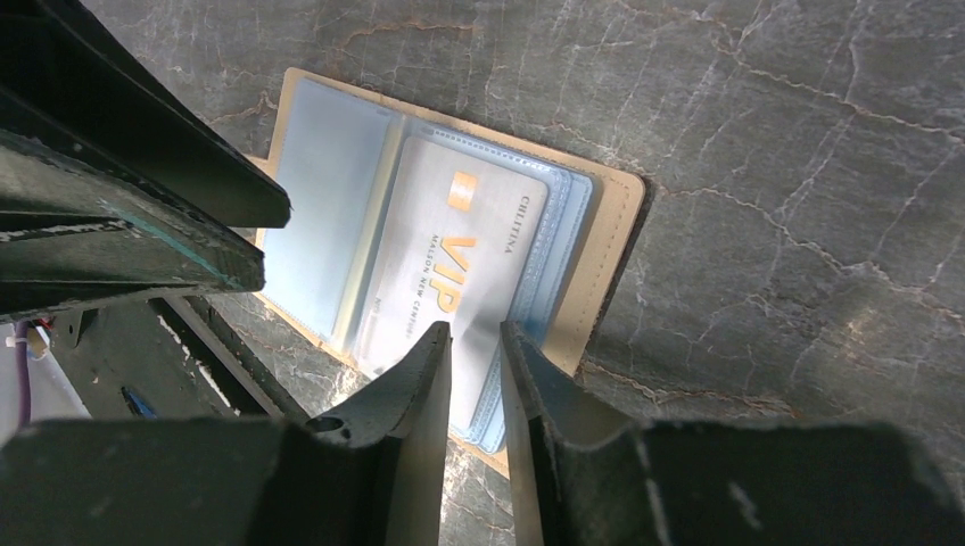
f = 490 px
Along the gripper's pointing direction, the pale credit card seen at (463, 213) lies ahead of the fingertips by 3 centimetres.
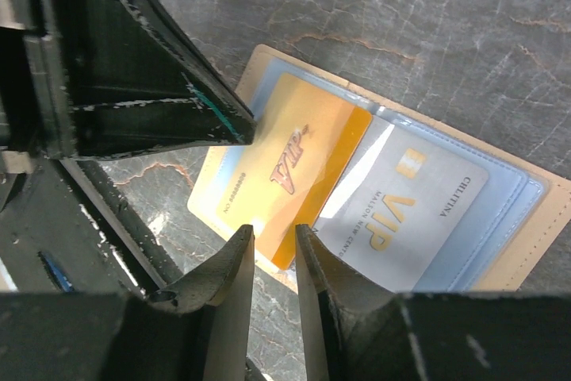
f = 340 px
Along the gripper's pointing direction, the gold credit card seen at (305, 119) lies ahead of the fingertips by 6 centimetres.
